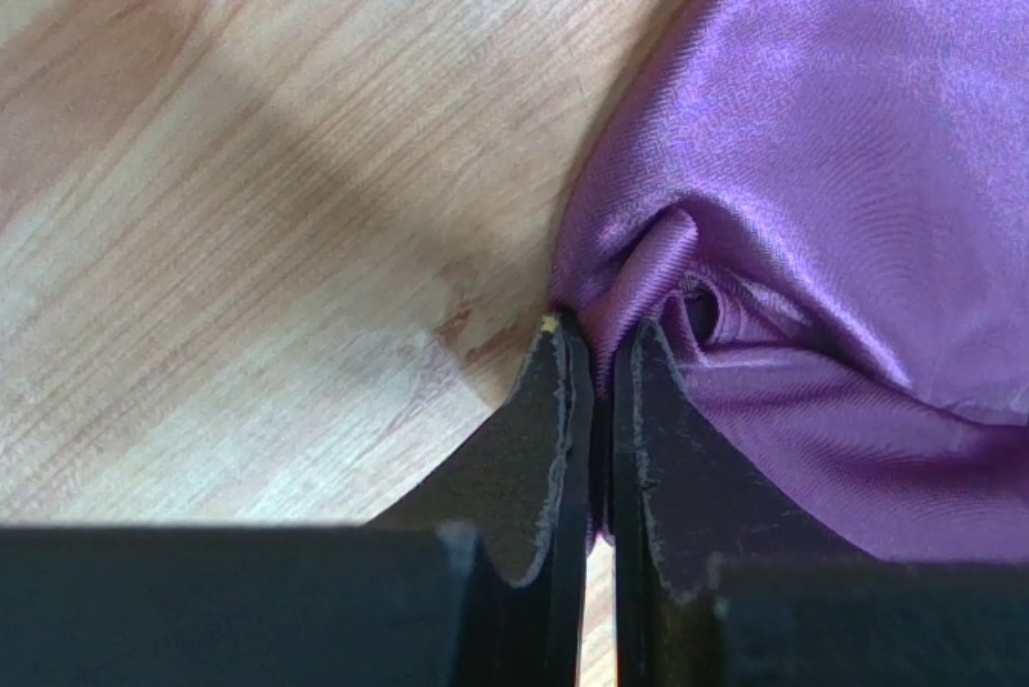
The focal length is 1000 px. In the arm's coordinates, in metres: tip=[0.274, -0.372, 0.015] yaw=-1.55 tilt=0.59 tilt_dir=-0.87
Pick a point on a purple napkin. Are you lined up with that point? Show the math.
Purple napkin: pixel (995, 200)
Where the gripper would land: (596, 328)
Error right in the picture ~ 0.079 m
Error up in the picture ~ 0.004 m
Picture right, in the arm's axes = (cos(yaw), sin(yaw)) = (cos(-1.55), sin(-1.55)) = (0.021, -1.000)
Picture up, in the arm's axes = (-sin(yaw), cos(yaw)) = (1.000, 0.021)
Move = error right * picture right + error up * picture up = 0.079 * (0.021, -1.000) + 0.004 * (1.000, 0.021) = (0.006, -0.079) m
Goal = tip + move = (0.274, -0.372) + (0.006, -0.079) = (0.280, -0.451) m
Distance to move = sqrt(0.006**2 + (-0.079)**2) = 0.079 m
Lined up (within 0.02 m)? 0.079 >= 0.02, so no
